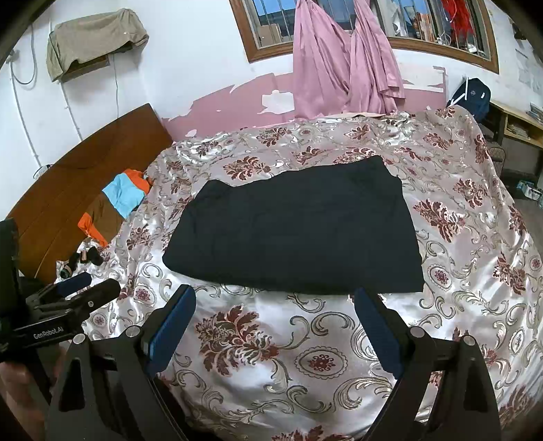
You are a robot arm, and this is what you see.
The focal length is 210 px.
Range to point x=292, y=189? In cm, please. 44
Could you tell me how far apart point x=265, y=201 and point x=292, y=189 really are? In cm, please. 6
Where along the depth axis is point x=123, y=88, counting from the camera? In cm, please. 107
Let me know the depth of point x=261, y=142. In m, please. 1.06
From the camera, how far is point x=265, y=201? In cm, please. 44
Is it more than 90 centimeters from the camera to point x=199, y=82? yes
